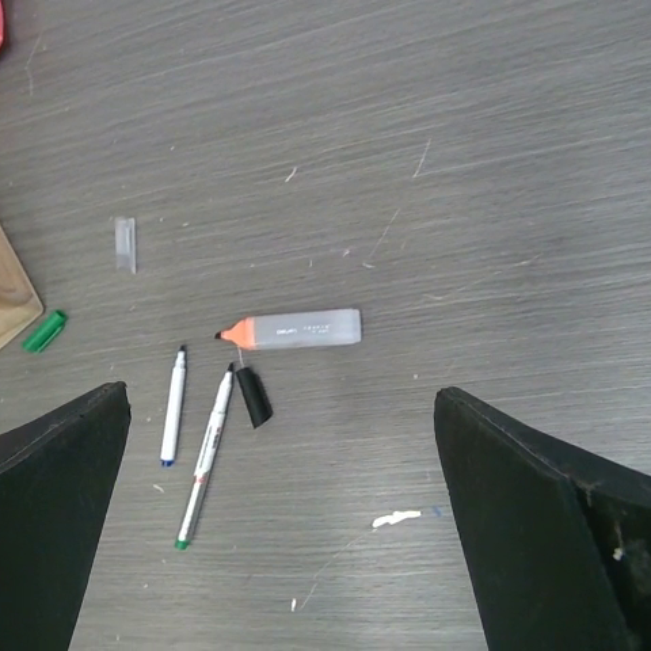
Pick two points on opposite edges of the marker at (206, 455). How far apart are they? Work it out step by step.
True size ~ 13.3 cm
Edge pixels: (181, 548), (232, 364)
Size in the image = sqrt((232 - 181)**2 + (548 - 364)**2) = 191 px
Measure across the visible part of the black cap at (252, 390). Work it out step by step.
True size ~ 3.9 cm
Edge pixels: (245, 368), (263, 422)
Size in the image = sqrt((263 - 245)**2 + (422 - 368)**2) = 57 px
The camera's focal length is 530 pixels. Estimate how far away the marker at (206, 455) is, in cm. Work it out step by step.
Depth = focal length * true size / size in the image = 530 * 13.3 / 191 = 36.9 cm
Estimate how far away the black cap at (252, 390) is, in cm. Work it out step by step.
Depth = focal length * true size / size in the image = 530 * 3.9 / 57 = 36.3 cm
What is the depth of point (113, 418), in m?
0.137
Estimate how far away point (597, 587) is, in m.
0.071
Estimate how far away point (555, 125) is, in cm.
34.0
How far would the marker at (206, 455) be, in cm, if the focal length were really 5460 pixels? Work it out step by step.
Depth = focal length * true size / size in the image = 5460 * 13.3 / 191 = 380.2 cm
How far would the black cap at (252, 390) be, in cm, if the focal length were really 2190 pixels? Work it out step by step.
Depth = focal length * true size / size in the image = 2190 * 3.9 / 57 = 149.8 cm
